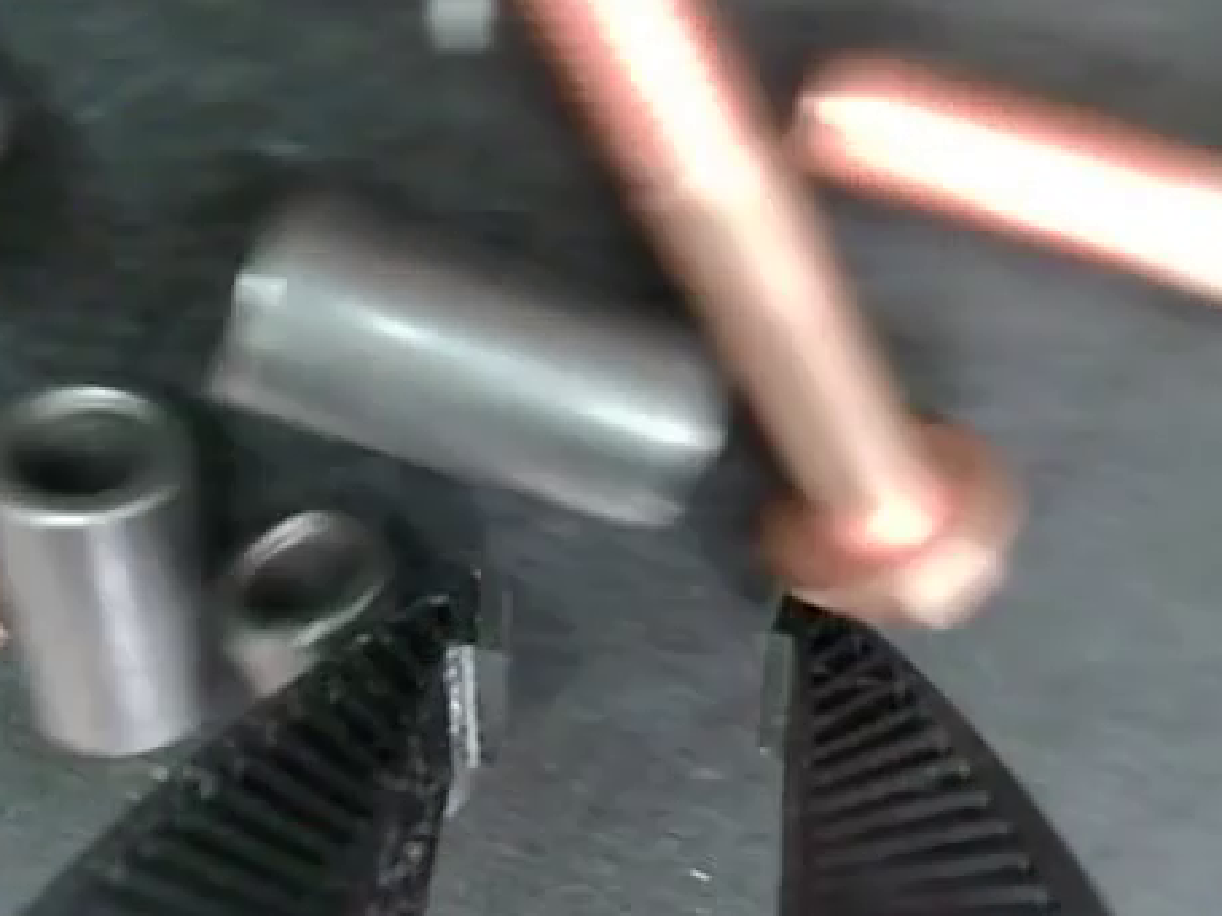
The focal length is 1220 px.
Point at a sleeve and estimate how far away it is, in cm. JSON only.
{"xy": [465, 358], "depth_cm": 8.8}
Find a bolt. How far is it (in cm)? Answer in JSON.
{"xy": [680, 151], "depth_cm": 8.3}
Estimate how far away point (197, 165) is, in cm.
9.8
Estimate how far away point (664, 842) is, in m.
0.162
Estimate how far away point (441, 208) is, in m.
0.099
